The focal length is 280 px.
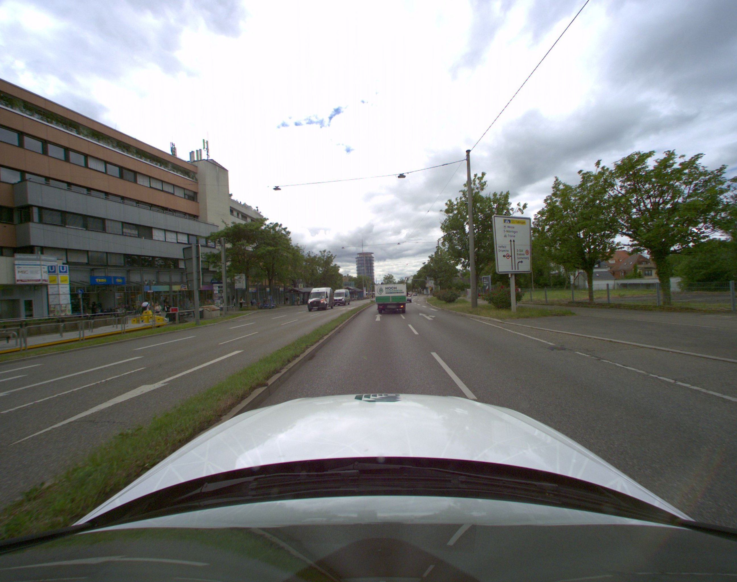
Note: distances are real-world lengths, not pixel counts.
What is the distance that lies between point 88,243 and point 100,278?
5.04 meters

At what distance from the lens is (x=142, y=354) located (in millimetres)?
8618

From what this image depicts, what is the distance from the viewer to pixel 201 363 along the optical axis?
666 cm

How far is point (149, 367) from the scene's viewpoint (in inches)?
265

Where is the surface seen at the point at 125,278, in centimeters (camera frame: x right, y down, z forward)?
(-2971, -125, 3301)

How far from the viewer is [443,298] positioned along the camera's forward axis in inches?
1205

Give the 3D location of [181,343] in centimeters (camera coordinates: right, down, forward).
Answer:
(-737, 206, 1059)

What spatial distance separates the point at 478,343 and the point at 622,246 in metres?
13.9

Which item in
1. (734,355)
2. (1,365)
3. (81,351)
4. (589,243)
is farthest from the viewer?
(589,243)

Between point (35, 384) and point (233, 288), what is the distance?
1838 inches

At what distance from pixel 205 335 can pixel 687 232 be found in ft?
73.7

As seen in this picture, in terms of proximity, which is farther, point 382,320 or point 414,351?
point 382,320

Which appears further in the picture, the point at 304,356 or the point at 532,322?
the point at 532,322

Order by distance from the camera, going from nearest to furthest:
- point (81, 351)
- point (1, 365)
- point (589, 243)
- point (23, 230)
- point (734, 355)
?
point (734, 355) → point (1, 365) → point (81, 351) → point (589, 243) → point (23, 230)

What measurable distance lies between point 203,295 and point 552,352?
47.2 m

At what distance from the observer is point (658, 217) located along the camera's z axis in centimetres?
1324

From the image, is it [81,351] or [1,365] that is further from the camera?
[81,351]

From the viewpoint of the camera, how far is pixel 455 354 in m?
6.47

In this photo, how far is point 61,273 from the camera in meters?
21.0

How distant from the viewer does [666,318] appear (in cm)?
994

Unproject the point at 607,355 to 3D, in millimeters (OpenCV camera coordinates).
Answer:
(5238, 1459, 6178)

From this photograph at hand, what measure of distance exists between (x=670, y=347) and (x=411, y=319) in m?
10.2

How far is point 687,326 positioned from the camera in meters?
8.18
